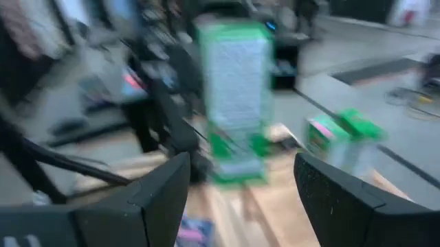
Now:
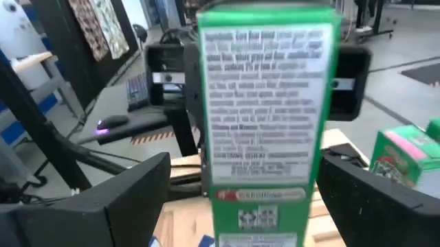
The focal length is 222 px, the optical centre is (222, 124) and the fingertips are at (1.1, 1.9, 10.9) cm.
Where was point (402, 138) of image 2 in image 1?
[322, 126]
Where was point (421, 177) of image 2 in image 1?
[332, 149]
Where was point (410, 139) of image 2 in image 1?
[326, 126]
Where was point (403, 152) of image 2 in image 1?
[322, 135]
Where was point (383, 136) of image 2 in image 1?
[311, 124]
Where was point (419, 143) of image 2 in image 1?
[331, 128]
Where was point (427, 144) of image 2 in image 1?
[336, 128]
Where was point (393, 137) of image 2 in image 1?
[316, 126]
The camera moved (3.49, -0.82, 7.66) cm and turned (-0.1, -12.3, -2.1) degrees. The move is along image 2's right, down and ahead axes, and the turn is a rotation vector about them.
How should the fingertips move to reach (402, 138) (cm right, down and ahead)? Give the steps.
Same point in image 1: (322, 126)
Lens distortion: small, but the parallax is too slight for a reliable depth
Depth by eye: about 25.7 cm
Right of the camera: about 21.1 cm
Down from the camera: about 1.7 cm
Offset = (right, down, depth) - fingertips = (21.1, 1.7, 25.7) - (1.1, 1.9, 10.9) = (20.0, -0.2, 14.8) cm
Between the fingers? no
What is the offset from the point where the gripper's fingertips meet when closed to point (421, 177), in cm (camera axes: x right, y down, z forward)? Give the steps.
Same point in image 1: (332, 149)
Lens distortion: small, but the parallax is too slight for a reliable depth
Depth by eye: about 23.1 cm
Right of the camera: about 21.0 cm
Down from the camera: about 5.6 cm
Offset = (right, down, depth) - fingertips = (21.0, 5.6, 23.1) - (1.1, 1.9, 10.9) = (19.9, 3.7, 12.2) cm
Between the fingers? no
